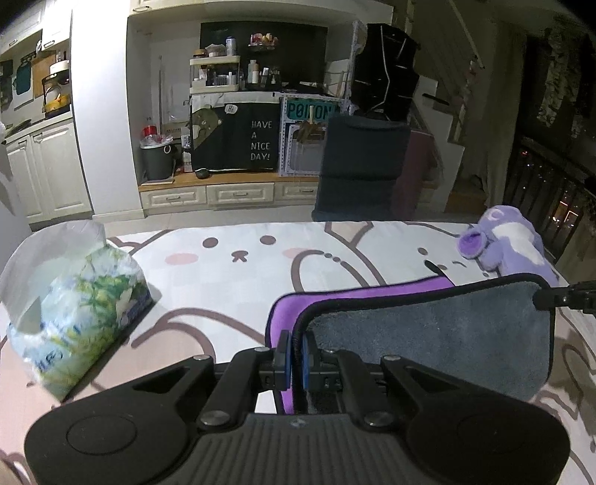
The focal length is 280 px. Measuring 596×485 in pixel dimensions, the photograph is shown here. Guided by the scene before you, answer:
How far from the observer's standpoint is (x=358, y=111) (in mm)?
1604

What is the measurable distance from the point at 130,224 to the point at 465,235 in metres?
2.003

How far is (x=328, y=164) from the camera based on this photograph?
3.296ft

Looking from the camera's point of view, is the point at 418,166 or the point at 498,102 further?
the point at 498,102

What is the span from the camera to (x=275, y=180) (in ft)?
6.151

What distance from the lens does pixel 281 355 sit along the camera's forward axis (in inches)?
4.31

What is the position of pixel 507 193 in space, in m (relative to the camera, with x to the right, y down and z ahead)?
(2.263, -0.853, 2.271)

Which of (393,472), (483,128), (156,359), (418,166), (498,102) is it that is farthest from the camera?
(483,128)

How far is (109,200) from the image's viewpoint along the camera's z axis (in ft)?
5.471

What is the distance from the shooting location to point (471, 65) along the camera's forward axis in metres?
1.420

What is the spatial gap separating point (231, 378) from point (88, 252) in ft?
0.827

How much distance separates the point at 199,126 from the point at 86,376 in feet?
5.948

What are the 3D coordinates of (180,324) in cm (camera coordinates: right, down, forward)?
(-13.0, 5.8, 28.7)

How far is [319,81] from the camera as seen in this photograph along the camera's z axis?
5.891ft

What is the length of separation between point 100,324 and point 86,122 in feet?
6.213

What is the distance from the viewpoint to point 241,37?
1.423m

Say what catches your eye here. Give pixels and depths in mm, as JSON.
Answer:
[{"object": "tissue pack", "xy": [75, 310], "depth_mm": 197}, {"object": "dark chair", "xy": [361, 164], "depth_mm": 1041}, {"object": "towel", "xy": [440, 336], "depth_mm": 186}]

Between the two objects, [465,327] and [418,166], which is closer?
[465,327]
